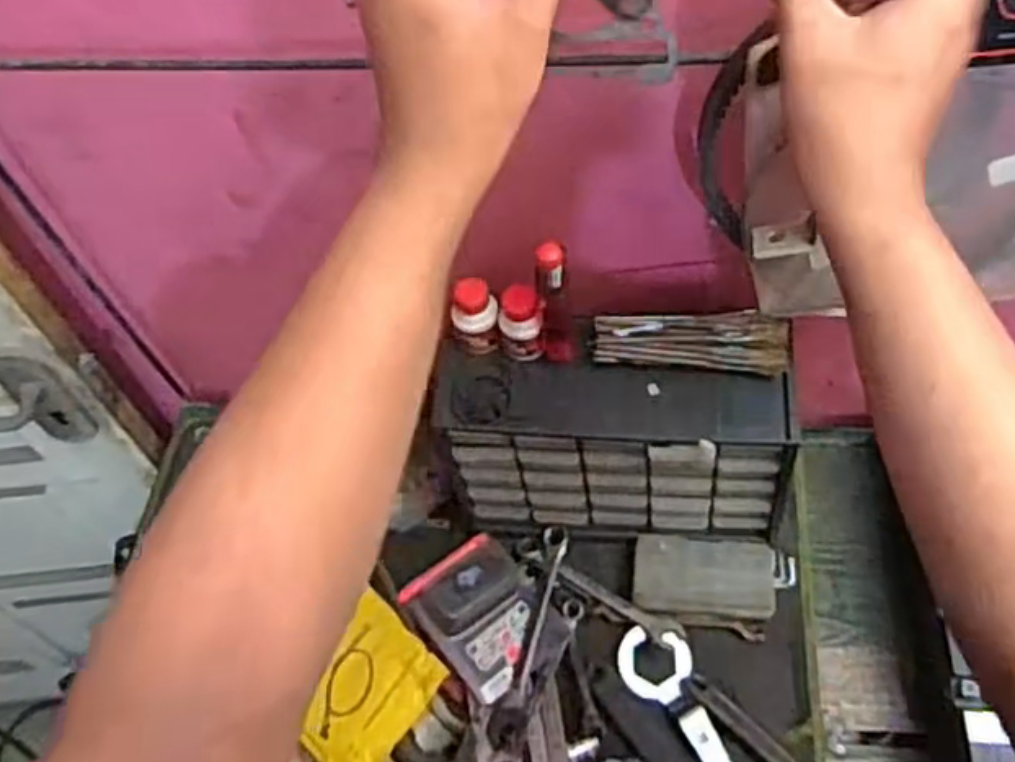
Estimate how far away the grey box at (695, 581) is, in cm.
86.5
